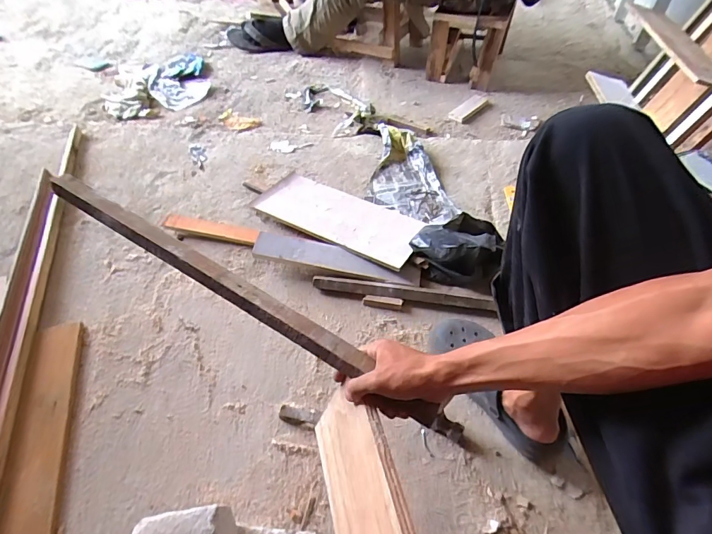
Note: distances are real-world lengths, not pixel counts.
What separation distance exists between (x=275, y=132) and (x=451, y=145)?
51.6cm

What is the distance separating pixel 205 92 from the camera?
1.388 meters

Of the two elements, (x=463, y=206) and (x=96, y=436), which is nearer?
(x=96, y=436)

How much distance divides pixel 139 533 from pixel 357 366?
33.9 centimetres

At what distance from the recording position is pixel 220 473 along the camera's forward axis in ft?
2.204

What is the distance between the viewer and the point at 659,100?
3.664ft

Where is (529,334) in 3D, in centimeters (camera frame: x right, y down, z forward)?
(16.9, 6.6, 40.5)

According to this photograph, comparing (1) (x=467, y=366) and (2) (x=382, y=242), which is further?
(2) (x=382, y=242)

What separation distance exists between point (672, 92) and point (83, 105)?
172.4cm

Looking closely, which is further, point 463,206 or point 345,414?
point 463,206

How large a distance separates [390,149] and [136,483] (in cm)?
91.4

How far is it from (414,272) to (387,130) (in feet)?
1.568

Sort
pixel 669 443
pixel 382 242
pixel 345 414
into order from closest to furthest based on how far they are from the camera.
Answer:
pixel 669 443 < pixel 345 414 < pixel 382 242

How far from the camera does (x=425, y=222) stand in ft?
3.209

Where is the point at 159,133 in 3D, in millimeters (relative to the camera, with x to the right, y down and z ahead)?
(-570, -388, 1205)

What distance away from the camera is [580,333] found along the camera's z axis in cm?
36.8

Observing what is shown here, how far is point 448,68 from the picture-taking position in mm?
1523

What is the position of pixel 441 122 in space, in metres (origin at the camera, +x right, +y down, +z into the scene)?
(0.271, -0.456, 1.311)

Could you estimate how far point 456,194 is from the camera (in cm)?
104.7

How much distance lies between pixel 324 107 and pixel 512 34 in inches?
34.93

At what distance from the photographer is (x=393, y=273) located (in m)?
0.862

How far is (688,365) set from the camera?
12.72 inches

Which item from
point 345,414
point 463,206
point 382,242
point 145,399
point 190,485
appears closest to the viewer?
point 345,414
